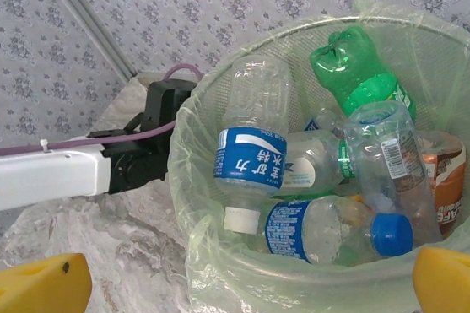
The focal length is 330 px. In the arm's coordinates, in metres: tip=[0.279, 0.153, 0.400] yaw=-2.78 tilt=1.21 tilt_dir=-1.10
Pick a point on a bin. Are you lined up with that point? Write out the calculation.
Bin: pixel (230, 277)
Going straight down, the gripper lands: below the image
Offset right in the image ≈ -0.041 m
Offset up in the image ≈ 0.036 m
Image right, in the arm's axes = (cos(yaw), sin(yaw)) = (cos(-2.78), sin(-2.78)) = (-0.935, -0.354)
Image up, in the arm's axes = (-sin(yaw), cos(yaw)) = (0.354, -0.935)
Move = offset right · image right + offset up · image up = -0.041 · (-0.935, -0.354) + 0.036 · (0.354, -0.935) = (0.051, -0.019) m
Target = tip + move = (0.279, 0.153) + (0.051, -0.019) = (0.330, 0.134) m
Distance to move = √(0.051² + (-0.019)²) = 0.054 m
Lined up (within 0.02 m)? 0.054 ≥ 0.02, so no
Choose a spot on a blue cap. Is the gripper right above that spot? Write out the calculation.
Blue cap: pixel (392, 234)
Going straight down, the gripper lands: below the image
Offset right in the image ≈ 0.060 m
Offset up in the image ≈ 0.069 m
Image right, in the arm's axes = (cos(yaw), sin(yaw)) = (cos(-2.78), sin(-2.78)) = (-0.935, -0.354)
Image up, in the arm's axes = (-sin(yaw), cos(yaw)) = (0.354, -0.935)
Move = offset right · image right + offset up · image up = 0.060 · (-0.935, -0.354) + 0.069 · (0.354, -0.935) = (-0.032, -0.086) m
Target = tip + move = (0.279, 0.153) + (-0.032, -0.086) = (0.247, 0.067) m
Distance to move = √((-0.032)² + (-0.086)²) = 0.092 m
Lined up (within 0.02 m)? 0.092 ≥ 0.02, so no
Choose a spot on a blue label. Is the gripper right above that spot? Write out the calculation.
Blue label: pixel (251, 150)
Going straight down, the gripper lands: below the image
Offset right in the image ≈ -0.031 m
Offset up in the image ≈ 0.149 m
Image right, in the arm's axes = (cos(yaw), sin(yaw)) = (cos(-2.78), sin(-2.78)) = (-0.935, -0.354)
Image up, in the arm's axes = (-sin(yaw), cos(yaw)) = (0.354, -0.935)
Move = offset right · image right + offset up · image up = -0.031 · (-0.935, -0.354) + 0.149 · (0.354, -0.935) = (0.082, -0.128) m
Target = tip + move = (0.279, 0.153) + (0.082, -0.128) = (0.361, 0.025) m
Distance to move = √(0.082² + (-0.128)²) = 0.152 m
Lined up (within 0.02 m)? 0.152 ≥ 0.02, so no
